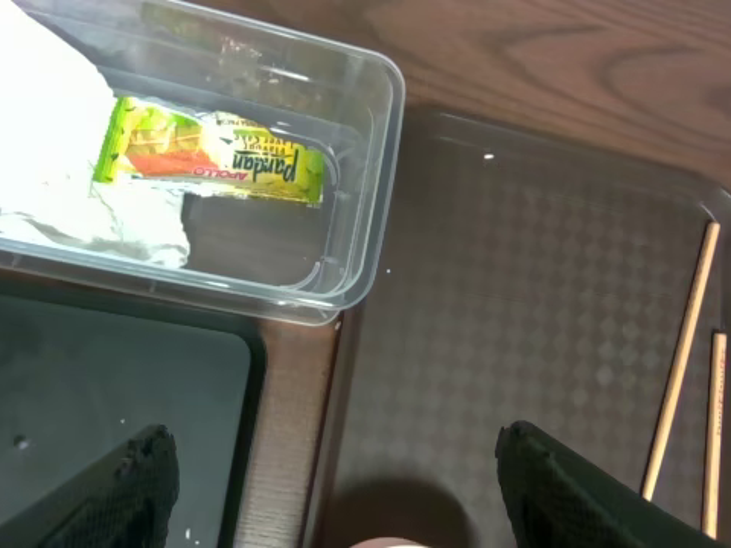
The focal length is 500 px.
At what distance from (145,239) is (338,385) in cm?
15.3

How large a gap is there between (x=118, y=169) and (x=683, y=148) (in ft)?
1.39

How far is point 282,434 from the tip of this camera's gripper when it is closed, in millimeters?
231

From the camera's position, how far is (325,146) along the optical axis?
33.8 centimetres

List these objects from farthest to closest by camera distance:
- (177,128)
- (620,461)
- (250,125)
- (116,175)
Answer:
(620,461) > (250,125) > (177,128) > (116,175)

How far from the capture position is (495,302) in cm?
35.4

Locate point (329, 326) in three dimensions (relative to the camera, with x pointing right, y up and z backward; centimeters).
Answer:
(-2.4, -3.5, -32.9)

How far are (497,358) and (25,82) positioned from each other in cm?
34.1

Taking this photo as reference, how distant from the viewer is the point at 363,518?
311mm

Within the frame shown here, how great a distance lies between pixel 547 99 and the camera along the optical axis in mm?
394

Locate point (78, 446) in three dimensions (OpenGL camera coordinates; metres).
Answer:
(-0.173, -0.104, -0.285)

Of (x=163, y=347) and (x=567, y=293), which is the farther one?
(x=567, y=293)

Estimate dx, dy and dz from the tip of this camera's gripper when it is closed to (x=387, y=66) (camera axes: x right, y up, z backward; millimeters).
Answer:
(18, 138, -153)

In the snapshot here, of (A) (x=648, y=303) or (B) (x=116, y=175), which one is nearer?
(B) (x=116, y=175)

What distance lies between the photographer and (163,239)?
299 millimetres

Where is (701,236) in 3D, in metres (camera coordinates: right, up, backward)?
(0.259, 0.029, -0.397)

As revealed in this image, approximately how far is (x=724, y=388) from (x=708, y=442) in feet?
0.13

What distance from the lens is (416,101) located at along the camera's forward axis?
369 millimetres

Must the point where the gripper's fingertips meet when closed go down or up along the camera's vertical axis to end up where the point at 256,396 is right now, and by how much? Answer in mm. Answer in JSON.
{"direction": "down", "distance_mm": 44}

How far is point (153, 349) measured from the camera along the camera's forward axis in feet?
0.99

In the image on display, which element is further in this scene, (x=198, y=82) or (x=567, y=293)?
(x=567, y=293)

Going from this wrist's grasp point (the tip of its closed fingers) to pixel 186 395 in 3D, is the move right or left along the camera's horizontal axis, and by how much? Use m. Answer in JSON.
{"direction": "left", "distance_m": 0.105}

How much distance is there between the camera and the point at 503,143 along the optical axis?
1.230ft

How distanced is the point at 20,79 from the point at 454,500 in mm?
369

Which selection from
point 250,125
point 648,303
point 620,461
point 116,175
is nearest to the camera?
point 116,175

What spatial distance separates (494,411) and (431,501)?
0.237ft

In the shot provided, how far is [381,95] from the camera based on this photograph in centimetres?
26.0
